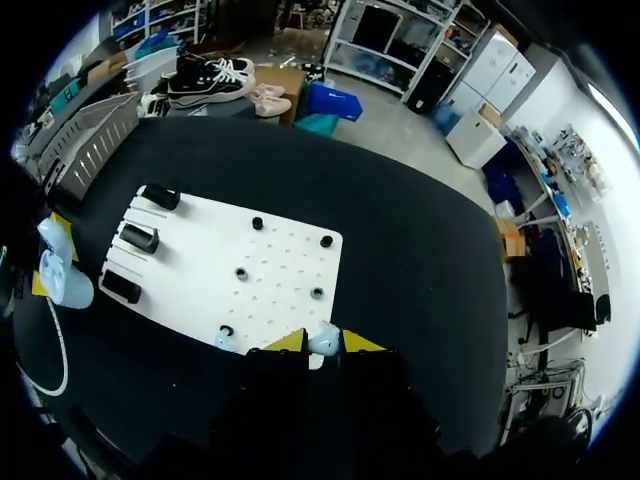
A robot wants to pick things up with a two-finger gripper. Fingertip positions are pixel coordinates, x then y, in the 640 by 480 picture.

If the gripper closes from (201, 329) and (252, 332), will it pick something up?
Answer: Yes

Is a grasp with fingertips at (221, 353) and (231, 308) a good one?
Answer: Yes

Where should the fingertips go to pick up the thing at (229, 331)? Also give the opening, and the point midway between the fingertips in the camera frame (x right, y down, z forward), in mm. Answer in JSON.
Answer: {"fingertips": [[224, 346], [229, 315]], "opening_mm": 32, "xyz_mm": [-95, 78, 179]}

